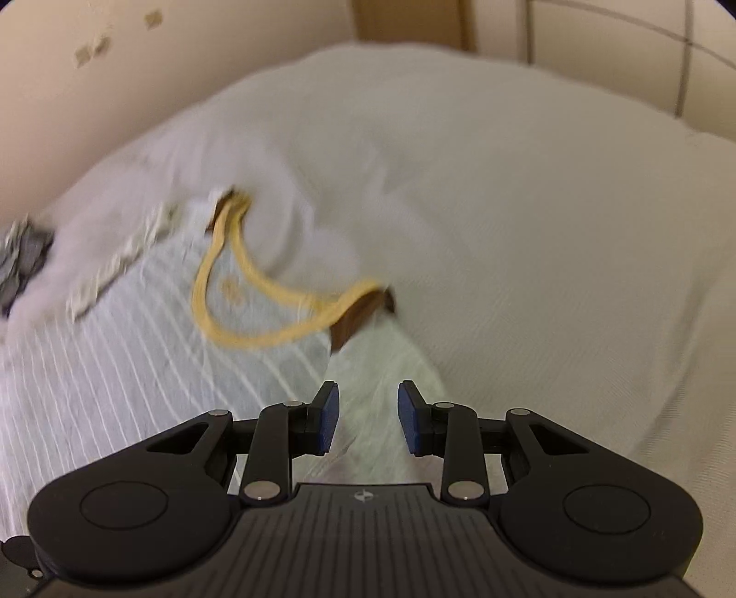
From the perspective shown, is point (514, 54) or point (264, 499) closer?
point (264, 499)

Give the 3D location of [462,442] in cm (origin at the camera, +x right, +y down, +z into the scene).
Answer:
(2.4, 3.0, 7.6)

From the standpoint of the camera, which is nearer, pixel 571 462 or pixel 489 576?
pixel 489 576

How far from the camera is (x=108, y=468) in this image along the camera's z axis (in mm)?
53

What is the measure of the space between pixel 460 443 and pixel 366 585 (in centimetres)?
4.5

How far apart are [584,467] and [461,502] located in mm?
30

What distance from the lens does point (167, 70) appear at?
1.081 m

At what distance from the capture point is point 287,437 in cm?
7.7

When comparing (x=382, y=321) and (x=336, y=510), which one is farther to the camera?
(x=382, y=321)

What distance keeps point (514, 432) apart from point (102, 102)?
5.794ft

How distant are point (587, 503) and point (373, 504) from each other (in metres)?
0.041

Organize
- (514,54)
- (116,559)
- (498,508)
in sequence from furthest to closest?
(514,54), (498,508), (116,559)

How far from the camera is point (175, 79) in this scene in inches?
45.05

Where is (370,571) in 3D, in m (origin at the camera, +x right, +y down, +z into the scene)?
(0.001, 0.036, 0.039)

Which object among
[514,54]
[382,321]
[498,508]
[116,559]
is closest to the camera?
[116,559]

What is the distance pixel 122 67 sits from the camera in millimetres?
913

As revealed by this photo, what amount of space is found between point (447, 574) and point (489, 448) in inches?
2.14

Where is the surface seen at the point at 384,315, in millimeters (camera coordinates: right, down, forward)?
(14, 0, 226)

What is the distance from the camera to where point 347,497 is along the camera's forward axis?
0.056 m

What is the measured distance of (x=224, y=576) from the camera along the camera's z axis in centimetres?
3.6

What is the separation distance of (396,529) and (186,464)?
4.5 cm

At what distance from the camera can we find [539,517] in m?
0.047

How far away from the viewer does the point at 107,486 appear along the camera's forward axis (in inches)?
1.89
